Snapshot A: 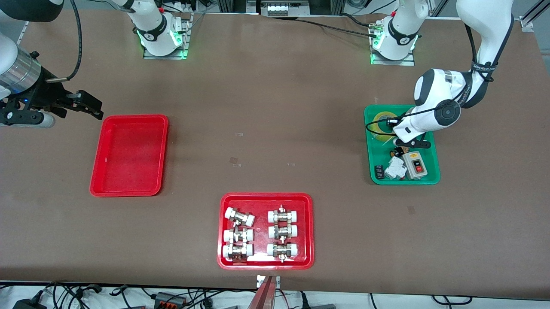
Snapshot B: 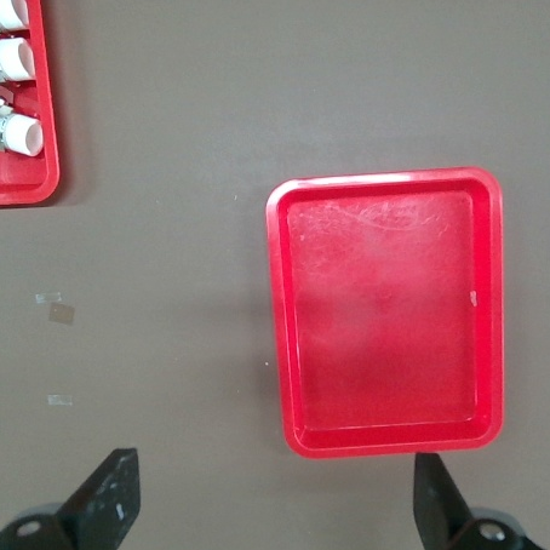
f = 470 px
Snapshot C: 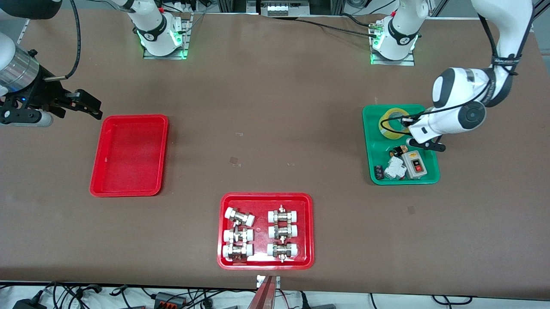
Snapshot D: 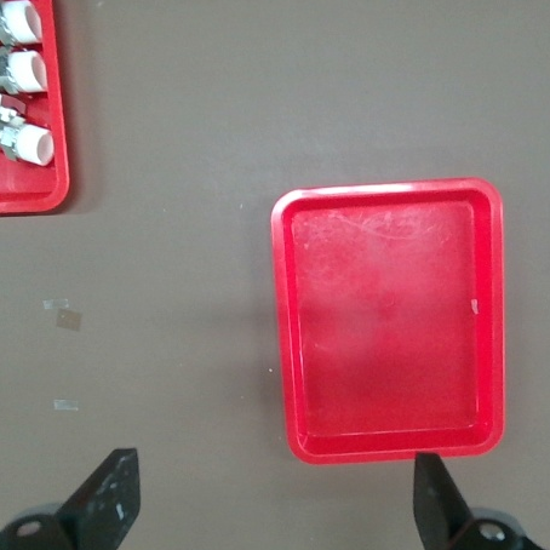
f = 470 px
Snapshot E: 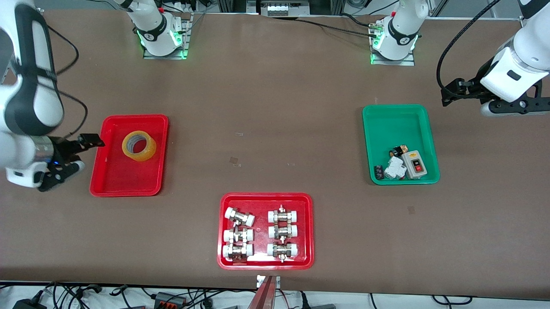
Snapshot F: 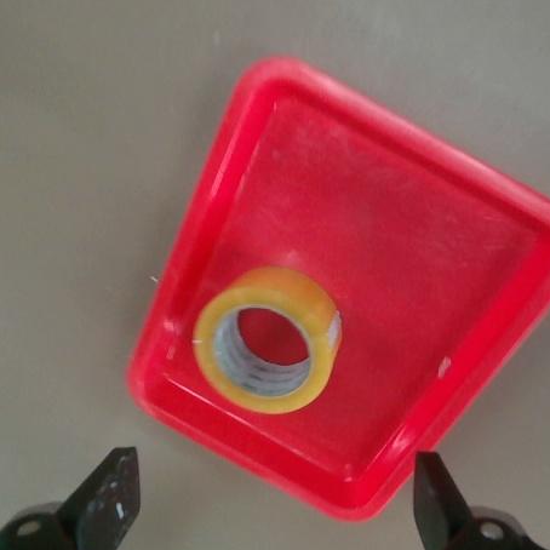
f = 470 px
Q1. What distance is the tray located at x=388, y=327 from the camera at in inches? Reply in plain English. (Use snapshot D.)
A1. 22.8 inches.

